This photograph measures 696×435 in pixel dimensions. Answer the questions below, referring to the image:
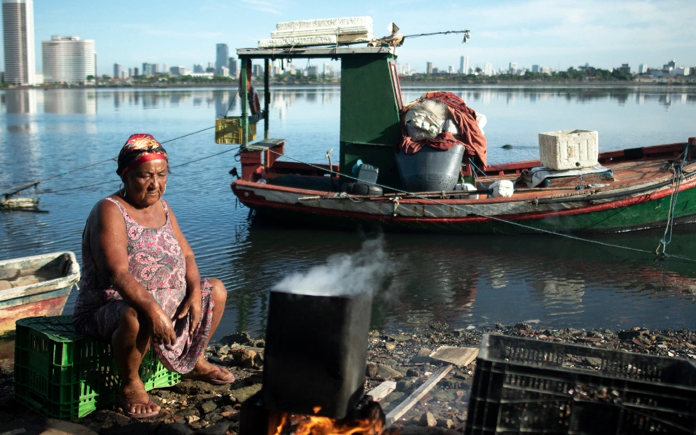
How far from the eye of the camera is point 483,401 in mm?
2703

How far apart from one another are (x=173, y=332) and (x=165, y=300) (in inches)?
9.5

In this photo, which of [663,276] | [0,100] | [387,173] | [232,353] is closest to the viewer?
[232,353]

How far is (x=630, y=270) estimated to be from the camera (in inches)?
356

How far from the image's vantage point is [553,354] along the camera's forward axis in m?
3.30

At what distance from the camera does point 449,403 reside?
13.1 ft

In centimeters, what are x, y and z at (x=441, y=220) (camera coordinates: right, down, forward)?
(157, 5, 1072)

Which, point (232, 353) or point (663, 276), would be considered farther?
point (663, 276)

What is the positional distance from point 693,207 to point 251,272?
788cm

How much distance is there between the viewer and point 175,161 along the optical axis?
70.5 feet

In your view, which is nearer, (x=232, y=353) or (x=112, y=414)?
(x=112, y=414)

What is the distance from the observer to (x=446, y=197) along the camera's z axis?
35.0 feet

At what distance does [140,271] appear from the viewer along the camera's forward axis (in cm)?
369

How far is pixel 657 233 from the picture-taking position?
36.5ft

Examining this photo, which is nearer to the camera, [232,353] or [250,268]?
[232,353]

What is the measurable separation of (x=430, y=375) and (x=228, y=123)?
8.30 metres

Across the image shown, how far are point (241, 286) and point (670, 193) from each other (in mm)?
7265

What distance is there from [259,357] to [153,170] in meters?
1.92

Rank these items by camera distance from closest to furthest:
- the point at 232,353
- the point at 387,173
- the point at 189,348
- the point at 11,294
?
1. the point at 189,348
2. the point at 232,353
3. the point at 11,294
4. the point at 387,173

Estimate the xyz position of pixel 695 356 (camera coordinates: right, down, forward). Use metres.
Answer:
(2.91, 1.16, 5.22)

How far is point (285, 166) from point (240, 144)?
135cm

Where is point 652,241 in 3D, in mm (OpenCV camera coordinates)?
(5186, 403, 10743)

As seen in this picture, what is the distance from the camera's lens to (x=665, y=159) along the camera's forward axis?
1289cm
